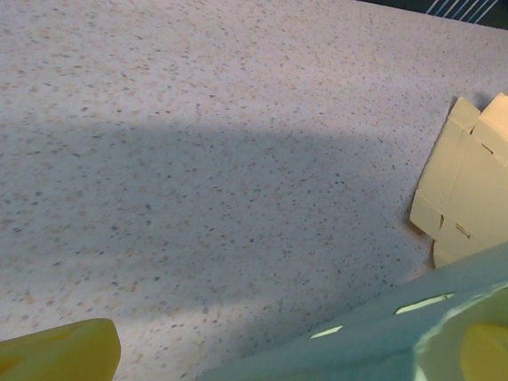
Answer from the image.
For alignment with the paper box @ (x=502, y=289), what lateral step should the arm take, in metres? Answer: right by 0.059 m
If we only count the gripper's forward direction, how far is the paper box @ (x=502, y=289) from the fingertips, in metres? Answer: 0.009 m
